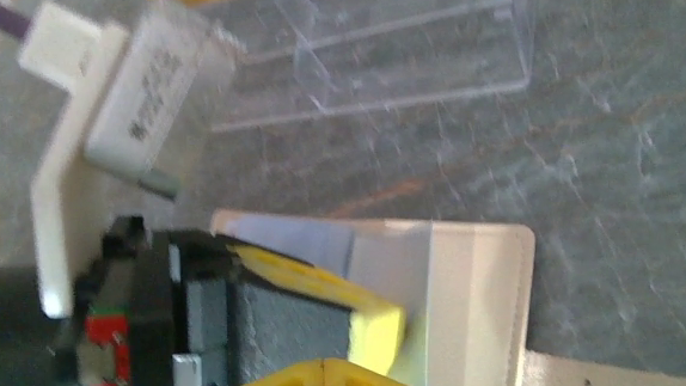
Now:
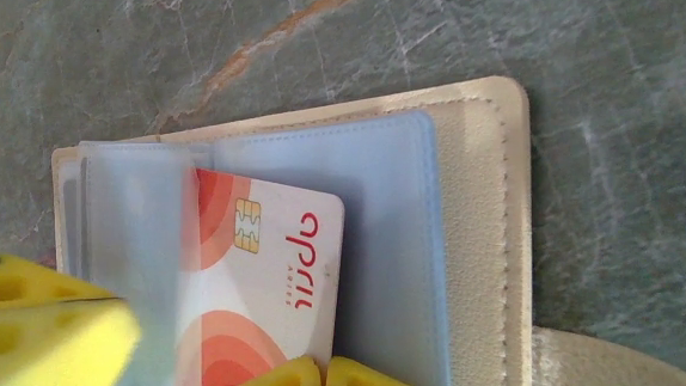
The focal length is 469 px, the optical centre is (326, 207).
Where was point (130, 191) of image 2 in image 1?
hidden
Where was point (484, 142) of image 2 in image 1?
[503, 255]
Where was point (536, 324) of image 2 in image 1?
[528, 344]
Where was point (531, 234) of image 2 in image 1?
[525, 300]
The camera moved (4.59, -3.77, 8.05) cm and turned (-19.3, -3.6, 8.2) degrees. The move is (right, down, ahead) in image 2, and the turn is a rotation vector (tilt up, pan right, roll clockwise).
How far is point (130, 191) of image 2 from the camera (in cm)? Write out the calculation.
Same point in image 1: hidden, so can't triangulate
Depth by eye: about 13.3 cm
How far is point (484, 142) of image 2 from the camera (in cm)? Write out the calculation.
Same point in image 1: (503, 255)
Lens distortion: small
Without the rotation = (503, 255) rotated by (19.3, 3.6, -8.2) degrees = (538, 64)
Shift in y = 64 - 142 = -78 px
Pixels from centre = 64 - 207 = -143 px
Depth = (focal length * move down - pixels from centre * move ahead) / shift = (469 * (-3.77) - (-143) * 8.05) / (-78) = (-1768.13 - (-1151.15)) / (-78) = -616.98 / (-78) = 7.9 cm
